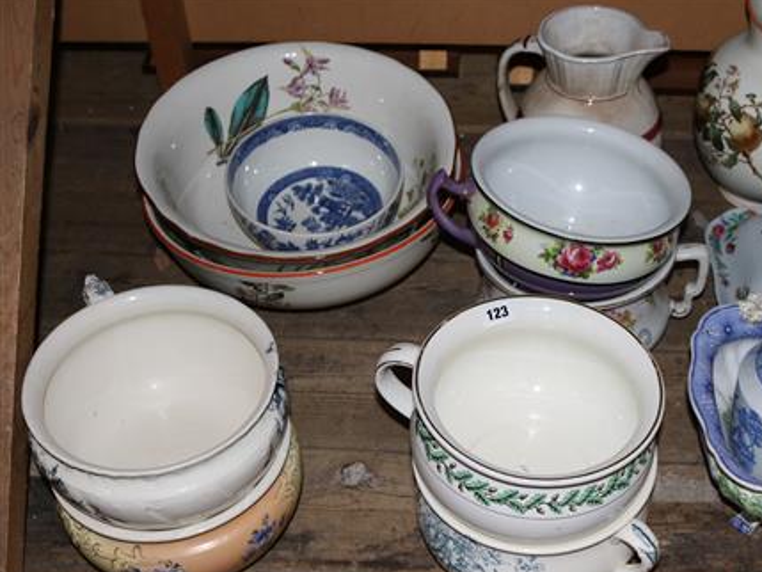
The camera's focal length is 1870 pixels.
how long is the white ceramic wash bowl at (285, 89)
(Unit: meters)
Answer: 0.34 metres
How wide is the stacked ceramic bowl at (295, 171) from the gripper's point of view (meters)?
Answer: 0.33 metres
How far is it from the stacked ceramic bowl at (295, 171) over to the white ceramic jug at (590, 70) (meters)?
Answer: 0.35 metres
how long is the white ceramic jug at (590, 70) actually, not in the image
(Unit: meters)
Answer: 0.18 metres
